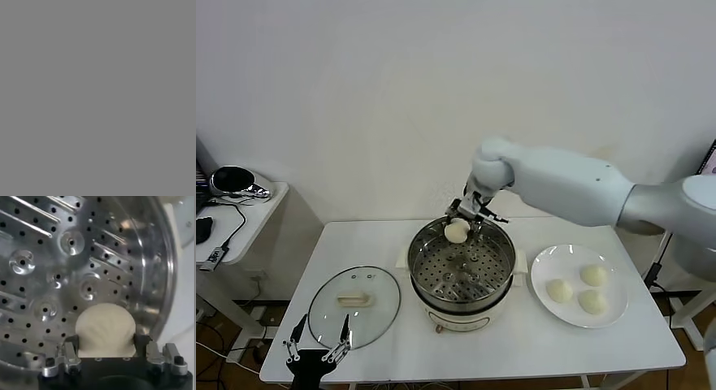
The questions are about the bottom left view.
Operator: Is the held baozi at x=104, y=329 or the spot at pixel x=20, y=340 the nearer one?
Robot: The held baozi at x=104, y=329
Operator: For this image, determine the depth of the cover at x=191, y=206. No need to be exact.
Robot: About 52 centimeters
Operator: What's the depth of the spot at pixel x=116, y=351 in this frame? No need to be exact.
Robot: About 22 centimeters
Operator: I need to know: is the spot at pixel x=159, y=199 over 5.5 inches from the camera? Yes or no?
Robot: Yes
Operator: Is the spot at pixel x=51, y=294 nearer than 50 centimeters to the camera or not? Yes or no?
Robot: Yes
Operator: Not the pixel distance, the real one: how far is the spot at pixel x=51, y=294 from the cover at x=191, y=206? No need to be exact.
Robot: About 46 centimeters
